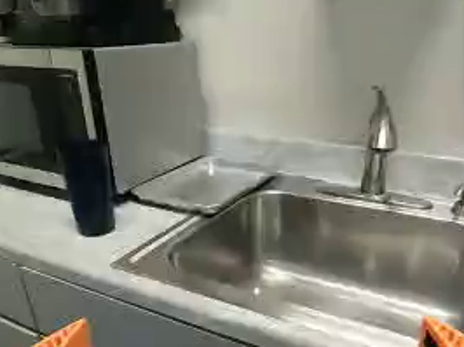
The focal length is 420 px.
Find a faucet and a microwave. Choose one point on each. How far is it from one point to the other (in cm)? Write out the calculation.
Faucet: pixel (381, 129), depth ~ 87.1 cm
Microwave: pixel (20, 100), depth ~ 87.9 cm
Difference in the image plane ~ 76.3 cm
Depth difference = 87.9 - 87.1 = 0.8 cm
Distance = sqrt(difference in the image plane**2 + depth difference**2) = sqrt(76.3**2 + 0.8**2) = 76.3 cm
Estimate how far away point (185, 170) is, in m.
1.096
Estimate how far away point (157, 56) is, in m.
0.924
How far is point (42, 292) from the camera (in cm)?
77.2
